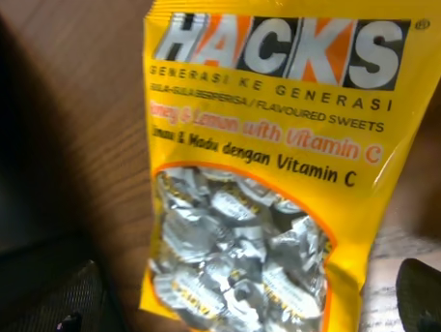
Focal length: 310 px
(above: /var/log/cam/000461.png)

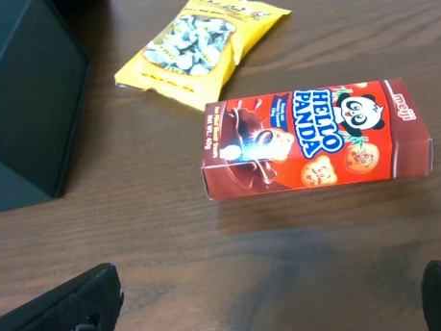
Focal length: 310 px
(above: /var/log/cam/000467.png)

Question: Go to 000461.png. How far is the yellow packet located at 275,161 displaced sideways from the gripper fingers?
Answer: 10 millimeters to the right

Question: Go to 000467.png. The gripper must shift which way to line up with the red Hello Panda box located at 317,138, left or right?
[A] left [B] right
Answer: B

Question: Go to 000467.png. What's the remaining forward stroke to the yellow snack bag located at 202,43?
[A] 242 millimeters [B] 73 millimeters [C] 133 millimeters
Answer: A

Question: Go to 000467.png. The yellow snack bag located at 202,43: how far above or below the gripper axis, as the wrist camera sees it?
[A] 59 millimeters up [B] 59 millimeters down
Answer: A

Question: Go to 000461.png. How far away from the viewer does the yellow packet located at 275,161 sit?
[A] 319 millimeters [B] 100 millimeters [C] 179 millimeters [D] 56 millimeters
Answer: B

